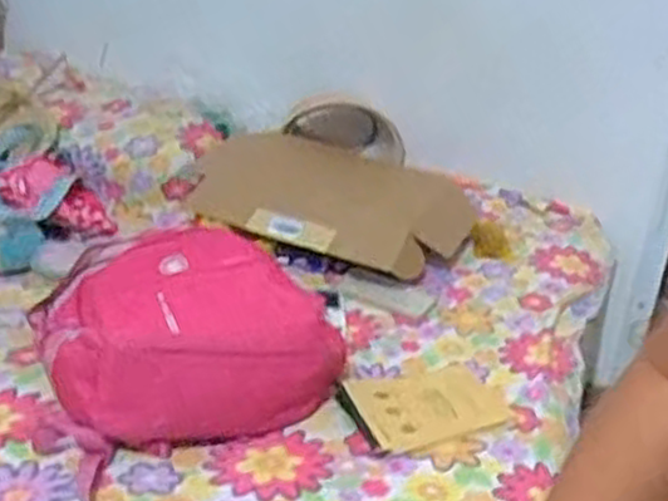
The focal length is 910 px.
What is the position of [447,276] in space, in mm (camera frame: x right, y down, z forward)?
(187, 44, 1497)

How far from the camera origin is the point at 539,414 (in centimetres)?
122.8

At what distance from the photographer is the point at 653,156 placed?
164.1 cm

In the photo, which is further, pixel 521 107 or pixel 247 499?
pixel 521 107

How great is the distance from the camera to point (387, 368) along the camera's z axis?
1273mm

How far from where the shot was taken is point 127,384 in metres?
1.04

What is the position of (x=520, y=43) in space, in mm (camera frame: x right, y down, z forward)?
(351, -389, 1719)

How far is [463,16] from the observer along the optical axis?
1.73 meters

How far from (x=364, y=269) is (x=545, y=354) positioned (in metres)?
0.32

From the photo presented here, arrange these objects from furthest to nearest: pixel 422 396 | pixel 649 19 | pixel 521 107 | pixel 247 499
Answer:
pixel 521 107, pixel 649 19, pixel 422 396, pixel 247 499

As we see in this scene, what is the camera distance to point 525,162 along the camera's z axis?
69.14 inches

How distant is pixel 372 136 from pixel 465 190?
214mm

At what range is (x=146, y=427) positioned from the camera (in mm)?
1061

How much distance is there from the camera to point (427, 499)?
1044mm

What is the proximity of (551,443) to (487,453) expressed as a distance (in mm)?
97

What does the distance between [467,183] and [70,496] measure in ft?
3.44

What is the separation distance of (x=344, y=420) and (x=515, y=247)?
0.60 metres

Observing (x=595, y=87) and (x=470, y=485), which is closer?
(x=470, y=485)

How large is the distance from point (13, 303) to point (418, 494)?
2.289 feet

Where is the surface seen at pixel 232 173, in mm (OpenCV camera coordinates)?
(-185, -140, 1674)

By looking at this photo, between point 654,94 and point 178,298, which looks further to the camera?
point 654,94

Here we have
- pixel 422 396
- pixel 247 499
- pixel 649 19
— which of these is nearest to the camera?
pixel 247 499

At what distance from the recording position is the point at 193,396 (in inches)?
42.11
